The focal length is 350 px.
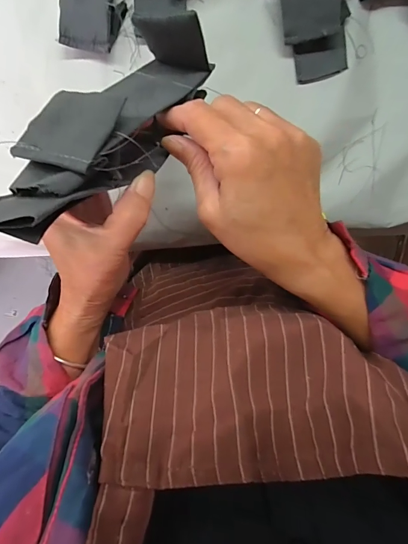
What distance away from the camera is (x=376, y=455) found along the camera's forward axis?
0.483 ft

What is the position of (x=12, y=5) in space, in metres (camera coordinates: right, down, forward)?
(-0.164, -0.229, 0.304)

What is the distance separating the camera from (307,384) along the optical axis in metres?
0.20

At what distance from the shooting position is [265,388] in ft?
0.64

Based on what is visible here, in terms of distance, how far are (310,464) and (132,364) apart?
0.11 meters

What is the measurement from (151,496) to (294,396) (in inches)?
3.54

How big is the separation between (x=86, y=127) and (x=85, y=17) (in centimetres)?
18.7

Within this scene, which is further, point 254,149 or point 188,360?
point 188,360

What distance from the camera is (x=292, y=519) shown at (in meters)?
0.17

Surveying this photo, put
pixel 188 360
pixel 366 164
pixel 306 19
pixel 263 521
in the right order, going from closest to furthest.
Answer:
pixel 263 521 → pixel 188 360 → pixel 306 19 → pixel 366 164

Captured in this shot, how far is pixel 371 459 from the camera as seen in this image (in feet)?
0.49

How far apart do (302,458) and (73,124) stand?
208 mm

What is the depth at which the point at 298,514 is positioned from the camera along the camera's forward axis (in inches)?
6.67

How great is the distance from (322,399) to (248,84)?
27.9 centimetres

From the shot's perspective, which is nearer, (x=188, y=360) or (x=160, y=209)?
(x=188, y=360)

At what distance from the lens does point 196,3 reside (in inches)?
12.07

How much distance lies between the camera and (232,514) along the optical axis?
17.5cm

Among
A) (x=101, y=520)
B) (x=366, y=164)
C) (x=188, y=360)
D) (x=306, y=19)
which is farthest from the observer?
(x=366, y=164)

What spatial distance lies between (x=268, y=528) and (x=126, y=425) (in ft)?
0.28

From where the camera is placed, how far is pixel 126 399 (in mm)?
187

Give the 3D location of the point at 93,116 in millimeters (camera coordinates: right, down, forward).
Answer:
(-56, -79, 179)

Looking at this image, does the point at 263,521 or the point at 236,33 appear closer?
the point at 263,521

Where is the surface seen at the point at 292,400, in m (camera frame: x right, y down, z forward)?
(0.050, 0.072, 0.194)
